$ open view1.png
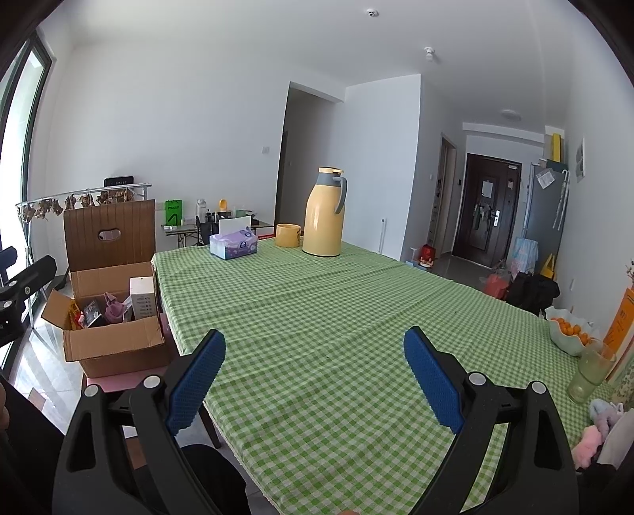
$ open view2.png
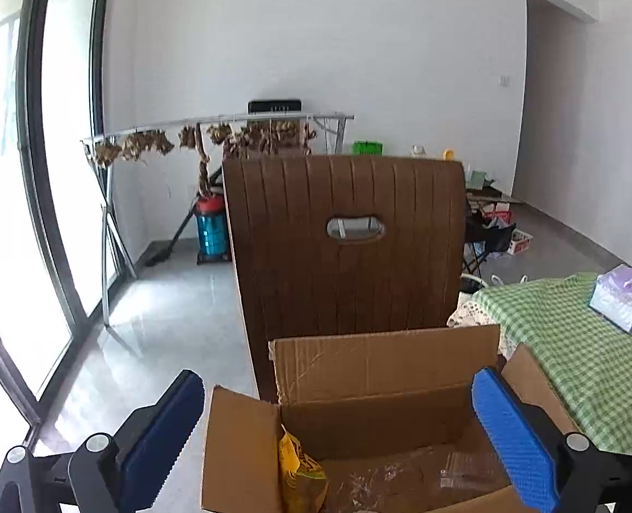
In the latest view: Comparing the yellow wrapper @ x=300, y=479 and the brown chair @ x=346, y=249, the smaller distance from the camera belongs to the yellow wrapper.
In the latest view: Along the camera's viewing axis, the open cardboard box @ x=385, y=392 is 38 centimeters out.
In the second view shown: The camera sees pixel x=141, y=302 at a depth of 177 centimeters.
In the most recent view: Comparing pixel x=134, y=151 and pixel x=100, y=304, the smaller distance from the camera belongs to pixel x=134, y=151.
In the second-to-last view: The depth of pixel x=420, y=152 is 269 centimeters.
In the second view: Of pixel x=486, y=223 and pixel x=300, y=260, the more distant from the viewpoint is pixel x=486, y=223.
